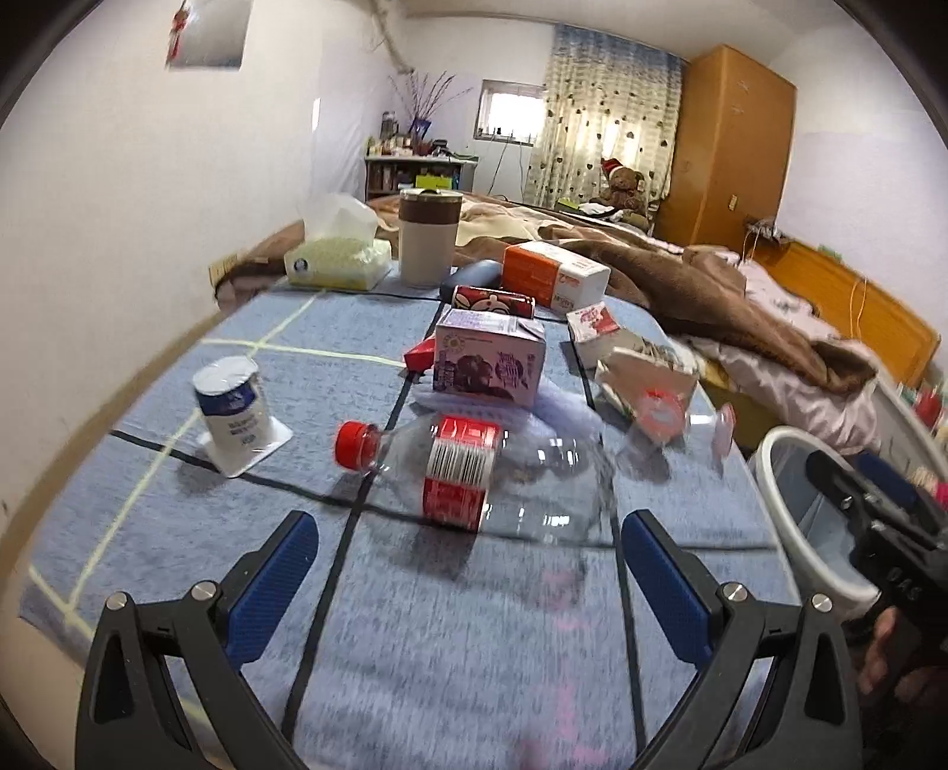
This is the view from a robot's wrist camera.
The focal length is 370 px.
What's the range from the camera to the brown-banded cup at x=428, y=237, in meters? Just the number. 0.435
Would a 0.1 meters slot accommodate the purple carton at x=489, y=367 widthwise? Yes.
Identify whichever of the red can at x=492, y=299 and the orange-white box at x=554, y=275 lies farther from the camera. orange-white box
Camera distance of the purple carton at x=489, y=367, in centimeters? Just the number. 23.5
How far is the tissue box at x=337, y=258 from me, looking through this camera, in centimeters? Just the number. 42.9
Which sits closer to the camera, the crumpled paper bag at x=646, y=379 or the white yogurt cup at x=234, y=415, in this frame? white yogurt cup
